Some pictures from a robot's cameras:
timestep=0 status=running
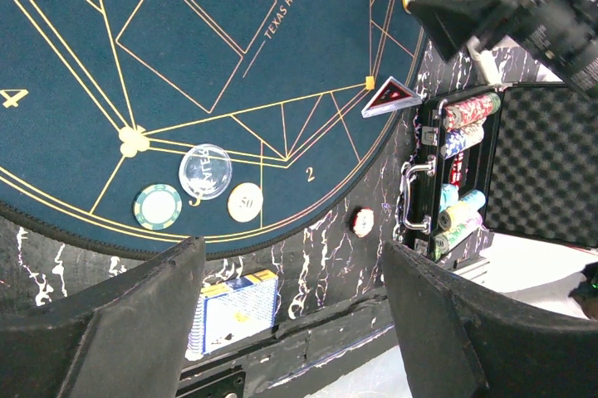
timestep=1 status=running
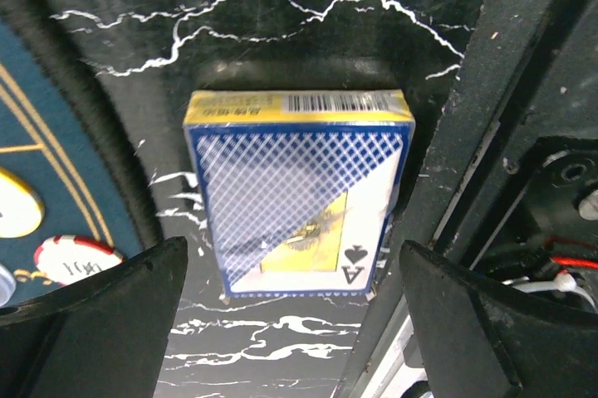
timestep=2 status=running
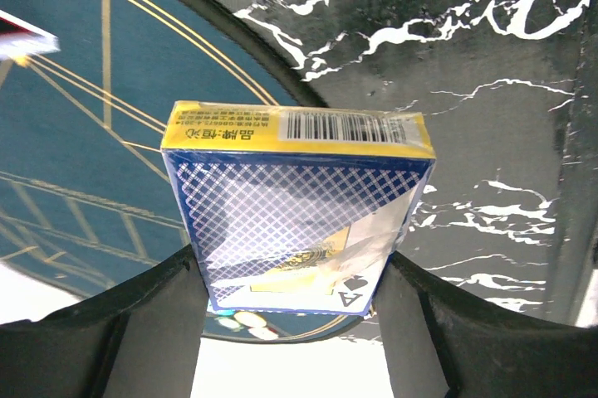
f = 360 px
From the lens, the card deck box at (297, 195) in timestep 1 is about 5 in away.
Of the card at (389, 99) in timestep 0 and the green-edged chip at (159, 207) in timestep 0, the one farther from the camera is the card.
